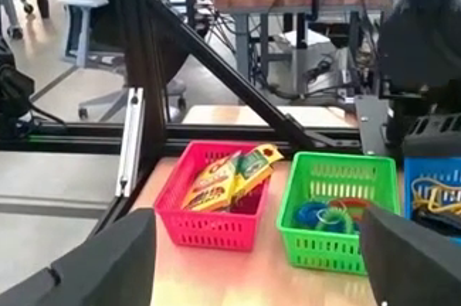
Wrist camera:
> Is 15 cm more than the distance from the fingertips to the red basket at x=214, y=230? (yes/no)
no
